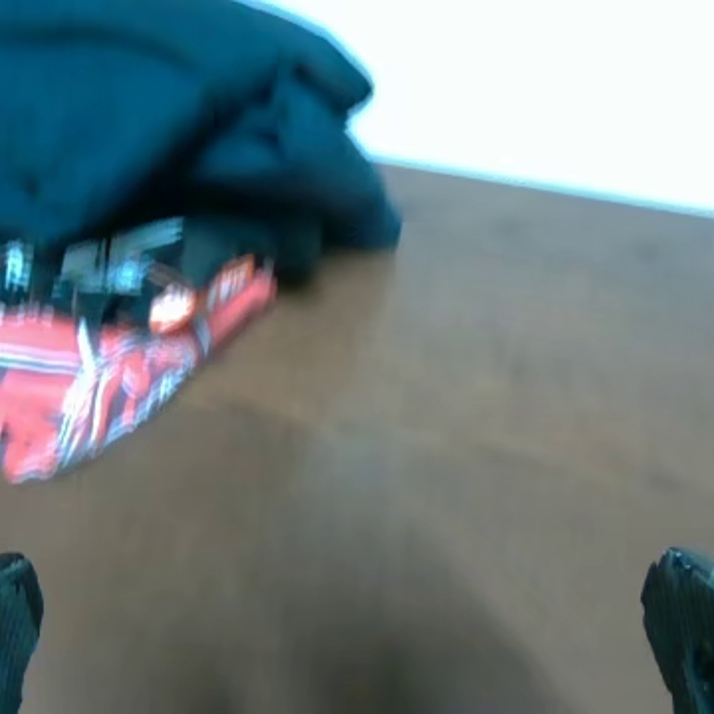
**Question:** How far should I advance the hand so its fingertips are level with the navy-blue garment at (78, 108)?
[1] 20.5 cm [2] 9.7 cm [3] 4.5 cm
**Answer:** 1

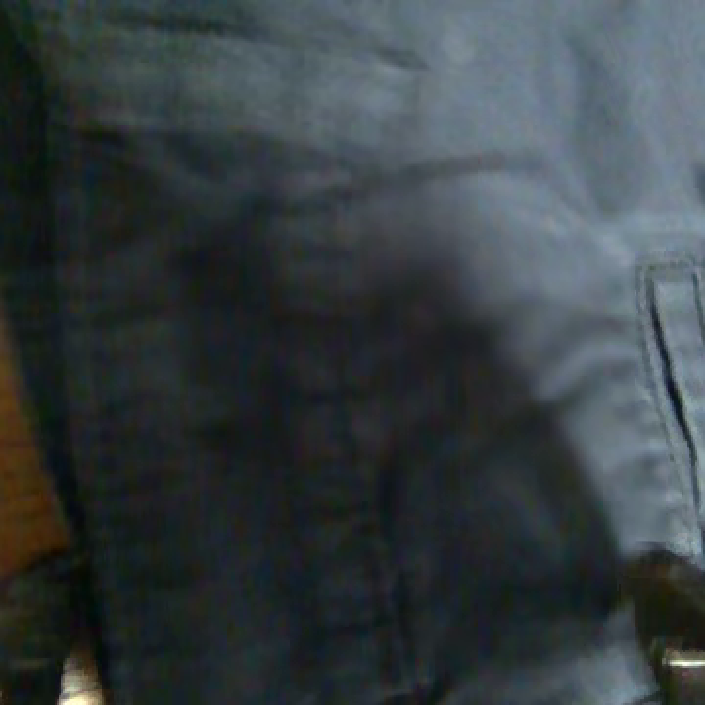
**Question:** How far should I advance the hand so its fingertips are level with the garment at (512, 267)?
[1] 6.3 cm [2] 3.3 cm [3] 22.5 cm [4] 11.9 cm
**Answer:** 1

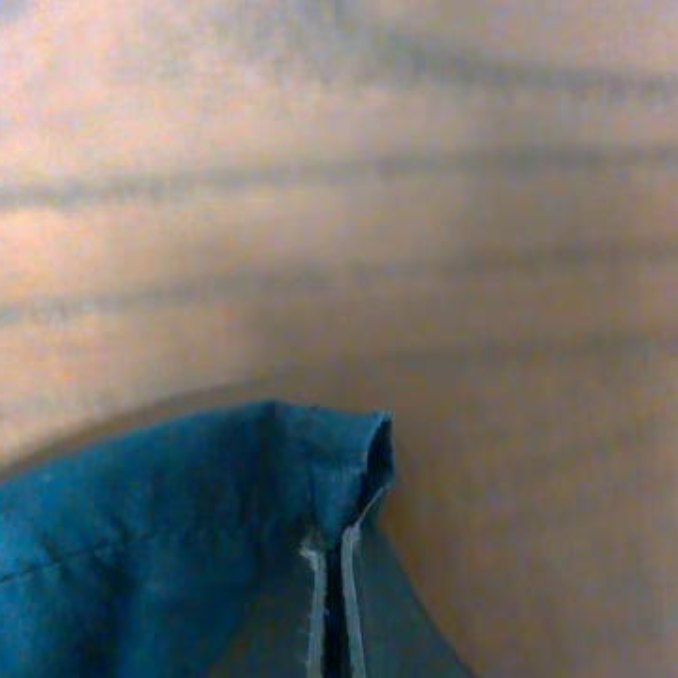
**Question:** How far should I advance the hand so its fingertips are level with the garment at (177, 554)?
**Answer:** 0.6 cm

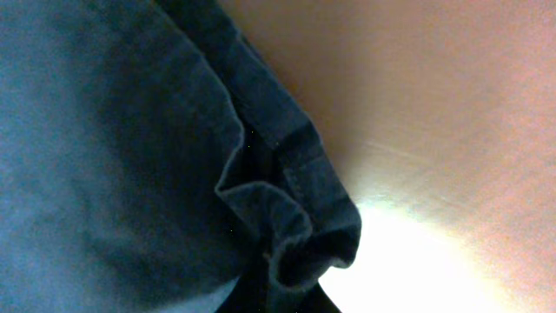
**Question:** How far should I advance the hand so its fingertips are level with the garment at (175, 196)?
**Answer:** 1.5 cm

